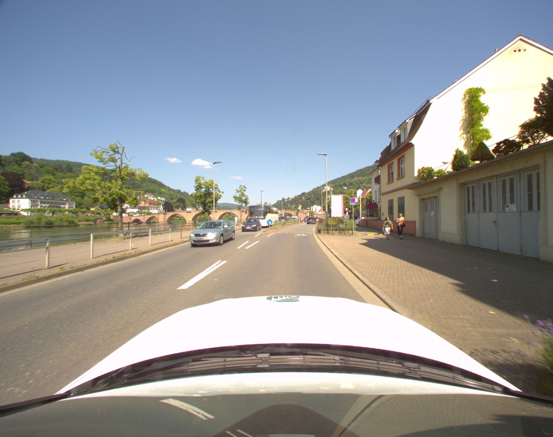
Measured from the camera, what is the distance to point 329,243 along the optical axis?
11.4 m

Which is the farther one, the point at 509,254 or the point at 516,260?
the point at 509,254

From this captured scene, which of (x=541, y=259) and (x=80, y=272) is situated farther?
(x=541, y=259)

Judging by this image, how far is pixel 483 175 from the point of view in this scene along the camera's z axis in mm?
9090

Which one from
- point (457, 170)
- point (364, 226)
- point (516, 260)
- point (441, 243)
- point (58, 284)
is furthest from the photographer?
point (364, 226)

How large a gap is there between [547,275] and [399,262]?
3.16 m

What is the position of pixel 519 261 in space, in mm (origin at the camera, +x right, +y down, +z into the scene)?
(7622, 1403, 6590)

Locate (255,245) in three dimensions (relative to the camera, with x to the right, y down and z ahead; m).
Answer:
(-1.34, 1.51, 11.12)

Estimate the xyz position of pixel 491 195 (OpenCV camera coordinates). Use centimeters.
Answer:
(909, -93, 889)

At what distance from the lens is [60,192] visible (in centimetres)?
1228

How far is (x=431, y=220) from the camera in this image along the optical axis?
13.9 metres

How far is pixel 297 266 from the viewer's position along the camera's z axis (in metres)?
6.42

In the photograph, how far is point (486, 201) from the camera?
9.16 meters

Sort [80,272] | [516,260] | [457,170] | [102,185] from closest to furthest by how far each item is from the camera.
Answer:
[80,272], [516,260], [457,170], [102,185]

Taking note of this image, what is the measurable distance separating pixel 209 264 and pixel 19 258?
23.7 feet

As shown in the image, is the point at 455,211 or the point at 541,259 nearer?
the point at 541,259

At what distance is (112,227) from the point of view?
13624 mm

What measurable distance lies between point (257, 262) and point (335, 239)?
7625 mm

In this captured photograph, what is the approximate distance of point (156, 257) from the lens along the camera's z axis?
340 inches

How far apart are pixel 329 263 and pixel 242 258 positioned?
3182mm

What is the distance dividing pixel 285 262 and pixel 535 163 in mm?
8932

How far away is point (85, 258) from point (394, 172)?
2222 cm

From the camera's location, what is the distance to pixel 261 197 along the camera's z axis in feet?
146
